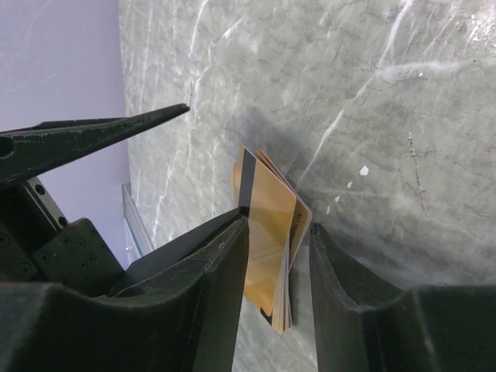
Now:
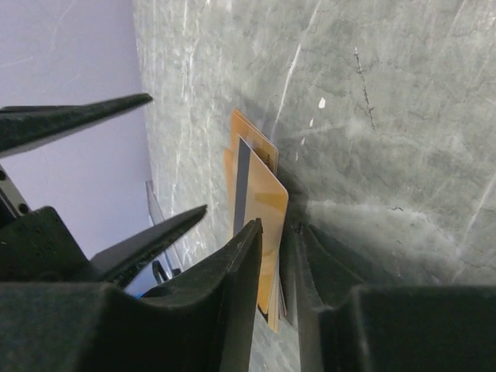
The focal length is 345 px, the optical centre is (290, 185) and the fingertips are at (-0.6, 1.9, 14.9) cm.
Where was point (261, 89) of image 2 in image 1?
[289, 137]
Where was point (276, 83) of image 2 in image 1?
[310, 137]
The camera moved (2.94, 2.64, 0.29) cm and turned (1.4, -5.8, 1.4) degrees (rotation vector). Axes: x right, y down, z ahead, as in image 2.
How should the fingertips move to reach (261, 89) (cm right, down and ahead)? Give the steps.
Match in image 1: (289, 137)
Lens distortion: small
Without the rotation = (289, 137) rotated by (-1.4, 5.8, -1.4) degrees = (323, 145)
Disparity in x = 323 - 261 = 62 px
Pixels from centre = 323 - 290 = 33 px
Depth = (focal length * move right - pixels from centre * move ahead) / disparity = (345 * 2.94 - 33 * 0.29) / 62 = (1014.3 - 9.57) / 62 = 1004.73 / 62 = 16.2 cm
Right of the camera = (x - centre x) * depth / focal length = (261 - 290) * 16.2 / 345 = -1.4 cm
Down from the camera = (y - centre y) * depth / focal length = (89 - 185) * 16.2 / 345 = -4.5 cm
From the fingertips = (right, down, depth) - fingertips = (-1.4, -4.5, 16.2) - (-0.6, 1.9, 14.9) = (-0.8, -6.4, 1.3) cm
Between the fingers? no
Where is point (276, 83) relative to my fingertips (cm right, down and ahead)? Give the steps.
Match in image 1: (310, 137)
Lens distortion: small
Without the rotation = (310, 137) rotated by (-1.4, 5.8, -1.4) degrees = (344, 144)
Disparity in x = 344 - 276 = 68 px
Pixels from centre = 344 - 290 = 54 px
Depth = (focal length * move right - pixels from centre * move ahead) / disparity = (345 * 2.94 - 54 * 0.29) / 68 = (1014.3 - 15.66) / 68 = 998.64 / 68 = 14.7 cm
Right of the camera = (x - centre x) * depth / focal length = (276 - 290) * 14.7 / 345 = -0.6 cm
Down from the camera = (y - centre y) * depth / focal length = (83 - 185) * 14.7 / 345 = -4.3 cm
From the fingertips = (right, down, depth) - fingertips = (-0.6, -4.3, 14.7) - (-0.6, 1.9, 14.9) = (0.0, -6.2, -0.2) cm
Between the fingers? no
